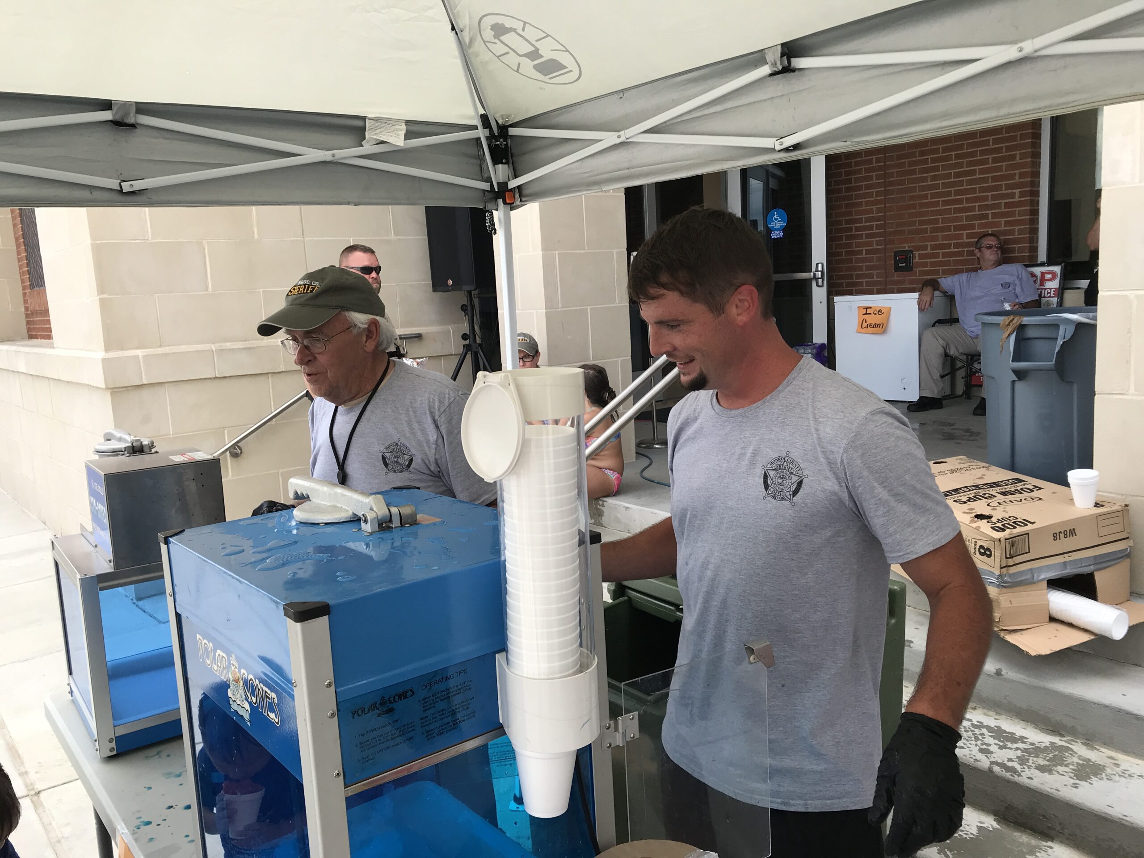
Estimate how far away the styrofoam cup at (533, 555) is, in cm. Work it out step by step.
Endpoints: (502, 557), (579, 550)
Actual size ≈ 7.7 cm
Apparent size = sqrt((579 - 502)^2 + (557 - 550)^2) = 77 px
Focal length ≈ 870 px
Distance from the camera = focal length * actual size / apparent size = 870 * 7.7 / 77 = 87.0 cm
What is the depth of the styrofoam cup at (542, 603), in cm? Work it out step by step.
Endpoints: (506, 602), (579, 604)
Actual size ≈ 7.6 cm
Apparent size = sqrt((579 - 506)^2 + (604 - 602)^2) = 73 px
Distance from the camera = focal length * actual size / apparent size = 870 * 7.6 / 73 = 90.6 cm
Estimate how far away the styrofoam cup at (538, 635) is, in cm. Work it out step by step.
Endpoints: (506, 634), (579, 633)
Actual size ≈ 7.6 cm
Apparent size = sqrt((579 - 506)^2 + (634 - 633)^2) = 73 px
Distance from the camera = focal length * actual size / apparent size = 870 * 7.6 / 73 = 90.6 cm
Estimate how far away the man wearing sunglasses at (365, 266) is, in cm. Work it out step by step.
Endpoints: (341, 251), (381, 280)
Actual size ≈ 32.3 cm
Apparent size = sqrt((381 - 341)^2 + (280 - 251)^2) = 49 px
Distance from the camera = focal length * actual size / apparent size = 870 * 32.3 / 49 = 573.5 cm
